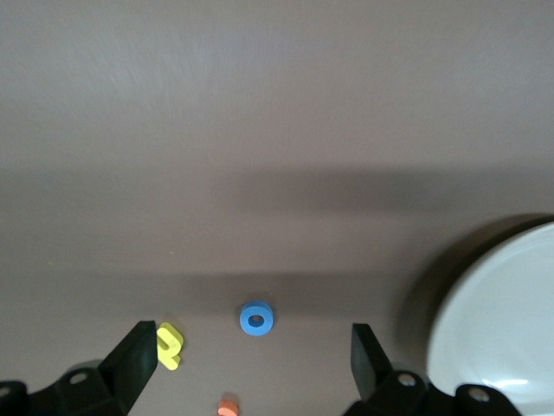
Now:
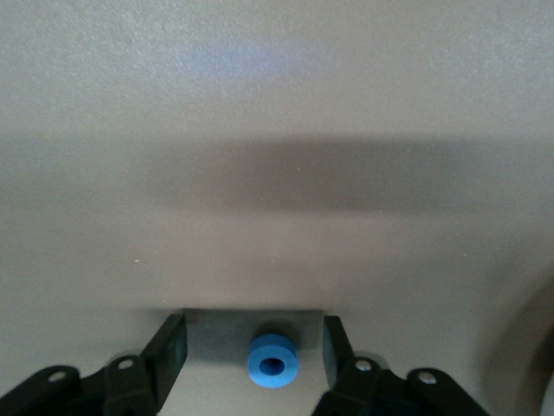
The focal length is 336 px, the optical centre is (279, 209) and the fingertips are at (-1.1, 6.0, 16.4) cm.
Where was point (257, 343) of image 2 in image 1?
[247, 305]
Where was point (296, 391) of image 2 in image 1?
[272, 339]
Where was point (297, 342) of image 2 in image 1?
[273, 305]
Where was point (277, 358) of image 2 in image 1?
[260, 315]
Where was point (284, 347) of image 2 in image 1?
[264, 308]
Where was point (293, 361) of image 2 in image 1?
[269, 318]
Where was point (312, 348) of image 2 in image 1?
[284, 310]
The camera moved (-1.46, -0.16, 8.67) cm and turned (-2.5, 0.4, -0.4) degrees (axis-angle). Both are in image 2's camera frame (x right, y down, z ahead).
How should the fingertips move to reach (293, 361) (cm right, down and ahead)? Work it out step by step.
Same point in image 1: (269, 318)
Lens distortion: small
With the camera's turn undone = (269, 318) rotated by (2.5, -0.4, 0.4) degrees = (266, 302)
Parallax in y = 302 - 361 = -59 px
Pixels from centre = 302 - 209 = 93 px
Depth = (focal length * move down - pixels from centre * move ahead) / parallax = (336 * (-0.16) - 93 * 8.67) / (-59) = (-53.76 - 806.31) / (-59) = -860.07 / (-59) = 14.6 cm
Right of the camera = (x - centre x) * depth / focal length = (293 - 279) * 14.6 / 336 = 0.6 cm
Down from the camera = (y - centre y) * depth / focal length = (361 - 209) * 14.6 / 336 = 6.6 cm
Offset = (right, down, depth) - fingertips = (0.6, 6.6, 14.6) - (-1.1, 6.0, 16.4) = (1.7, 0.6, -1.8) cm
Between the fingers? yes
